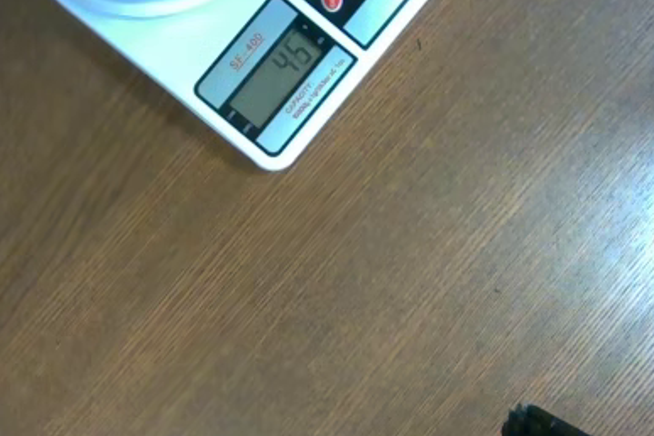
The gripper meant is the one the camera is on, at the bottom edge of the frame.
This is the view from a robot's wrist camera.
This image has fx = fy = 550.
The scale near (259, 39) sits 28 centimetres from the camera.
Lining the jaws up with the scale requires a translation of 0 centimetres to the right and 4 centimetres up.
